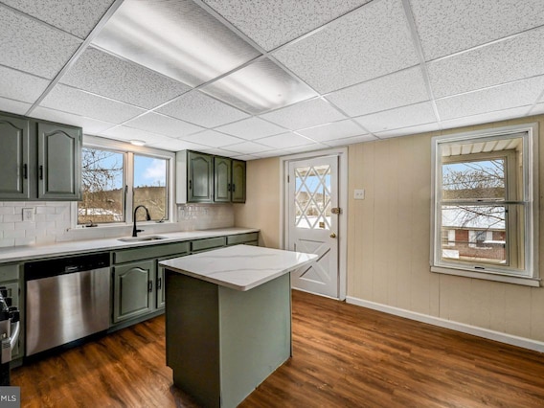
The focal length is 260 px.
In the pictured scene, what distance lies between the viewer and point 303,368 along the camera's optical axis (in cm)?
214

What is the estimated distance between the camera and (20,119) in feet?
7.48

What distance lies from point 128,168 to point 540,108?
4.41 meters

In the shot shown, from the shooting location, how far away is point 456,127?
290cm

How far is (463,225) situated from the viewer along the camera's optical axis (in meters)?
2.94

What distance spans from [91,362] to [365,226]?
129 inches

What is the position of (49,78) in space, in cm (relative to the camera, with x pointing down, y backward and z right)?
(-83, -163, -146)

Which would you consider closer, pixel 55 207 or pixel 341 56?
pixel 341 56

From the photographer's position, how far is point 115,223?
131 inches

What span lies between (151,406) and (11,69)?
2316mm

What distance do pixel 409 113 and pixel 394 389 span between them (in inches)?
89.0

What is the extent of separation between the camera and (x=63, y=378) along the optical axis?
1.93 m

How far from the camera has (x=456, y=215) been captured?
2969 mm

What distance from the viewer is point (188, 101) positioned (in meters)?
2.04

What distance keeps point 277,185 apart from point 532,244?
3044 millimetres

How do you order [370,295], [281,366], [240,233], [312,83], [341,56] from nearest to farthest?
[341,56] < [312,83] < [281,366] < [370,295] < [240,233]

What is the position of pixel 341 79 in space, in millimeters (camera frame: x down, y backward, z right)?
(-835, -1753, 460)

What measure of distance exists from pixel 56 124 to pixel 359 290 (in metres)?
4.02

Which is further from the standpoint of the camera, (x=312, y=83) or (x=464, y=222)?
(x=464, y=222)

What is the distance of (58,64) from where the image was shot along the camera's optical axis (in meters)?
1.48

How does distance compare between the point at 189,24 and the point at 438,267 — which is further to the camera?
the point at 438,267

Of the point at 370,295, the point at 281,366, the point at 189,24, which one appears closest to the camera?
the point at 189,24

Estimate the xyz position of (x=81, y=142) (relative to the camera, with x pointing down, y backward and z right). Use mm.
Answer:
(-667, -2704, -2058)
